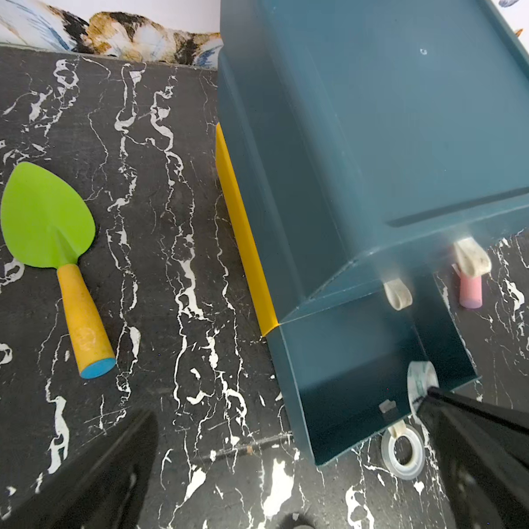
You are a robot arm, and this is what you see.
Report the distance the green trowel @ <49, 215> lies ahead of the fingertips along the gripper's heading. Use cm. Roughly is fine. 21 centimetres
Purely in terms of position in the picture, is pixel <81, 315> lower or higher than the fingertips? higher
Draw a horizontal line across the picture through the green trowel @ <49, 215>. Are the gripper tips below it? yes
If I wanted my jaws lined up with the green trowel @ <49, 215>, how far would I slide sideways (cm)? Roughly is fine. left 24 centimetres
